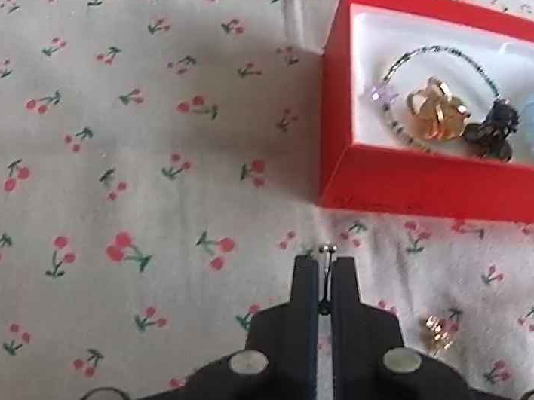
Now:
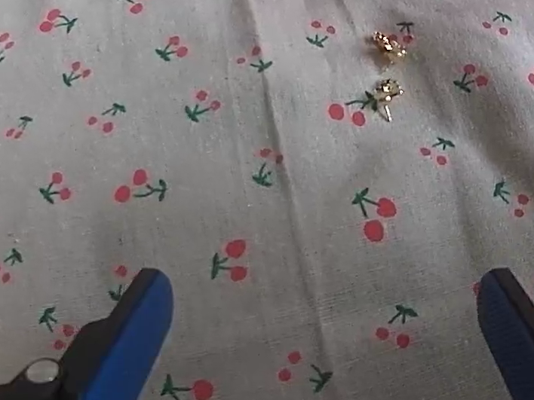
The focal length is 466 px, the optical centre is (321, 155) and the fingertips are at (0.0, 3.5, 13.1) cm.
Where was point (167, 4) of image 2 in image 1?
[249, 266]
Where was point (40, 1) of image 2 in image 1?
[102, 208]
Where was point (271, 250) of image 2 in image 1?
out of view
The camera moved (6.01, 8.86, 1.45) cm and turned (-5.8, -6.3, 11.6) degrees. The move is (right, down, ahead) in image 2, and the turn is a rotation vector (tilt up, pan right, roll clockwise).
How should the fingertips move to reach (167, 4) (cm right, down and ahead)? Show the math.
In image 1: (249, 266)
Lens distortion: noticeable, but triangulation still works here
With the camera's turn undone = (249, 266) rotated by (5.8, 6.3, -11.6) degrees = (320, 223)
Disparity in y = 223 - 4 = 219 px
Pixels from centre = 223 - 155 = 68 px
Depth = (focal length * move down - pixels from centre * move ahead) / disparity = (466 * 8.86 - 68 * 1.45) / 219 = (4128.76 - 98.6) / 219 = 4030.16 / 219 = 18.4 cm
Right of the camera ≈ -6.6 cm
Down from the camera ≈ -6.5 cm
Offset = (right, down, depth) - fingertips = (-6.6, -6.5, 18.4) - (0.0, 3.5, 13.1) = (-6.6, -10.0, 5.3) cm
Between the fingers? no
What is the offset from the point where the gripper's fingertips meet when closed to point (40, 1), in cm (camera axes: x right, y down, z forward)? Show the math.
In image 1: (102, 208)
Lens distortion: too large to triangulate
Estimated depth ≈ 17.5 cm
Right of the camera ≈ -12.8 cm
Down from the camera ≈ -7.0 cm
Offset = (right, down, depth) - fingertips = (-12.8, -7.0, 17.5) - (0.0, 3.5, 13.1) = (-12.8, -10.5, 4.4) cm
Between the fingers? no
